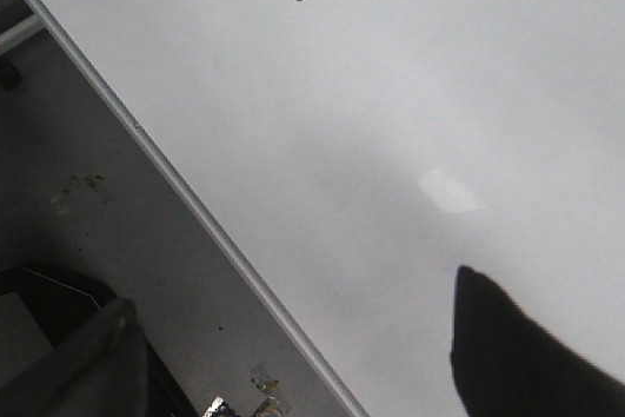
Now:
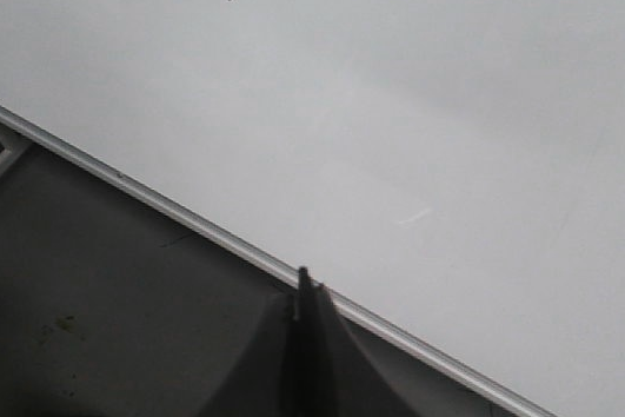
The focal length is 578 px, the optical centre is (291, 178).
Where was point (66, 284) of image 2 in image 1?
[104, 143]
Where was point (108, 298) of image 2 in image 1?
[139, 172]
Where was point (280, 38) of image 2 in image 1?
[344, 72]
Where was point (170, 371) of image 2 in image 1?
[174, 262]
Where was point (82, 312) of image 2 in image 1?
[111, 176]
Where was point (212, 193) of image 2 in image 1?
[223, 191]
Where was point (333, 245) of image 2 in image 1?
[331, 307]
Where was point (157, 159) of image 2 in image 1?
[176, 129]
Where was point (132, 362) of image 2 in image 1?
[143, 240]
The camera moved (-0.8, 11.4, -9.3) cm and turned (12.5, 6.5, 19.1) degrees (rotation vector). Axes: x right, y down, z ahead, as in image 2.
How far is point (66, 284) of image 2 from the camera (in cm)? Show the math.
Match in image 1: (104, 143)
Lens distortion: small
Corrected for the turn = (104, 143) rotated by (-12.5, -6.5, -19.1) degrees = (45, 348)
Disparity in y = 348 − 284 = 64 px
Pixels from centre = 348 − 178 = 170 px
Depth = (focal length × move down − pixels from centre × move ahead) ÷ disparity = (578 × 11.4 − 170 × (-9.3)) ÷ 64 = (6589.2 − (-1581)) ÷ 64 = 8170.2 ÷ 64 = 127.7 cm
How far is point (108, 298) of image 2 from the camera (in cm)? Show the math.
Match in image 1: (139, 172)
Lens distortion: small
Corrected for the turn = (139, 172) rotated by (-12.5, -6.5, -19.1) degrees = (90, 366)
Disparity in y = 366 − 298 = 68 px
Pixels from centre = 366 − 178 = 188 px
Depth = (focal length × move down − pixels from centre × move ahead) ÷ disparity = (578 × 11.4 − 188 × (-9.3)) ÷ 68 = (6589.2 − (-1748.4)) ÷ 68 = 8337.6 ÷ 68 = 122.6 cm
